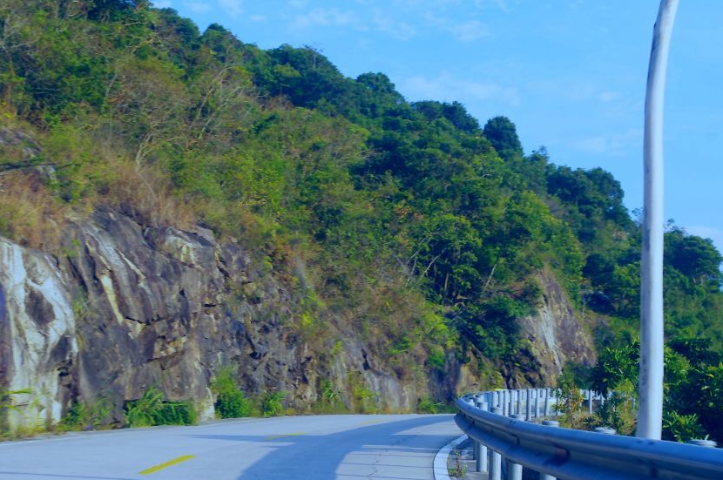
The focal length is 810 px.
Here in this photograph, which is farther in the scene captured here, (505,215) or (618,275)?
(618,275)

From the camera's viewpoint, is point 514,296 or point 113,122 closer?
point 113,122

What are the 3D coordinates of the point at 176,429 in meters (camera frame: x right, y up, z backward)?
(-4.02, -4.10, -17.48)

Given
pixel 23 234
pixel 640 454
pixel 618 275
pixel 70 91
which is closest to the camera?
pixel 640 454

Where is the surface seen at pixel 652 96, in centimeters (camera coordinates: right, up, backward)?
(316, 156, -882)

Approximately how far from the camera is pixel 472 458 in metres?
12.9

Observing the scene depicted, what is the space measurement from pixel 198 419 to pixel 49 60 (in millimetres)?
11546

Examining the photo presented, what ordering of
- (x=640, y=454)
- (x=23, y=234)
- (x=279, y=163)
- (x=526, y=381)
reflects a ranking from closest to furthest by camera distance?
(x=640, y=454) → (x=23, y=234) → (x=279, y=163) → (x=526, y=381)

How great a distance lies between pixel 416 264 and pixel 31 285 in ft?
97.0

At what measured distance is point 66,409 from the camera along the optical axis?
16897 millimetres

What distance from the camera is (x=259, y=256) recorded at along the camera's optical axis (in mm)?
28972

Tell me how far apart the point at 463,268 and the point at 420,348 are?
20.2 feet

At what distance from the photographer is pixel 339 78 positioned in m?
61.4

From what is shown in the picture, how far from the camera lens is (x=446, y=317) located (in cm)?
4490

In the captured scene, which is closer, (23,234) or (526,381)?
(23,234)

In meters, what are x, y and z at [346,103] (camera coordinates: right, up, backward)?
(-1.15, 10.28, -60.76)

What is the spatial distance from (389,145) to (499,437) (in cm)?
3817

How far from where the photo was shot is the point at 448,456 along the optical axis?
12.8 meters

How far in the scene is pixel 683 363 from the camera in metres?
18.5

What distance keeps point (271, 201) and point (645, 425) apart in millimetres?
24585

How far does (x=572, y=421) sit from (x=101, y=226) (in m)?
12.8

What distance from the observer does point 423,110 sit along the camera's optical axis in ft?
233

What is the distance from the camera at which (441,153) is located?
150ft
